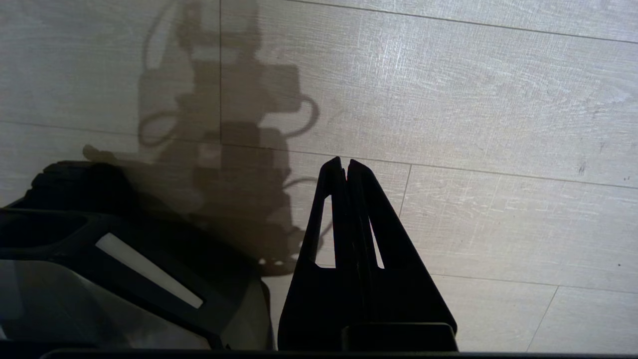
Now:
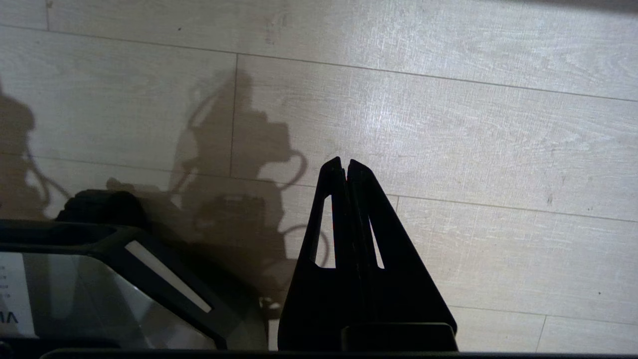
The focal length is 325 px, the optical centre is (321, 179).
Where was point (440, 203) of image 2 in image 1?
[457, 172]
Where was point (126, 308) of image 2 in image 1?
[103, 315]
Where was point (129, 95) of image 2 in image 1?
[94, 47]
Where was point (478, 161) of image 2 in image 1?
[506, 125]
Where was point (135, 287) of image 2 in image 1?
[112, 293]
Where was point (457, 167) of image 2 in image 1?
[481, 132]
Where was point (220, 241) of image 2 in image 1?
[215, 211]
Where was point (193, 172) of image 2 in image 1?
[178, 138]
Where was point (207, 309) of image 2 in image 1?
[197, 304]
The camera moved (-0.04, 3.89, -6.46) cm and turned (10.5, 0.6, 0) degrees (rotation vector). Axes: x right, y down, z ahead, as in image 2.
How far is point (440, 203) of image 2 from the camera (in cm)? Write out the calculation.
Match in image 1: (457, 172)
Lens distortion: small
With the camera's turn undone = (457, 172) rotated by (-10.5, -0.6, 0) degrees = (455, 232)
Shift in y = 232 - 203 = 29 px
Pixels from centre = 232 - 179 = 53 px
Depth = (focal length · move down - pixels from centre · move ahead) / shift = (325 · 3.89 - 53 · (-6.46)) / 29 = (1264.25 - (-342.38)) / 29 = 1606.63 / 29 = 55.4 cm
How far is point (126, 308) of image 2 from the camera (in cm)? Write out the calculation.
Match in image 1: (103, 315)
Lens distortion: small
With the camera's turn undone = (103, 315) rotated by (-10.5, -0.6, 0) degrees = (75, 393)
Shift in y = 393 - 308 = 85 px
Pixels from centre = 393 - 179 = 214 px
Depth = (focal length · move down - pixels from centre · move ahead) / shift = (325 · 3.89 - 214 · (-6.46)) / 85 = (1264.25 - (-1382.44)) / 85 = 2646.69 / 85 = 31.1 cm
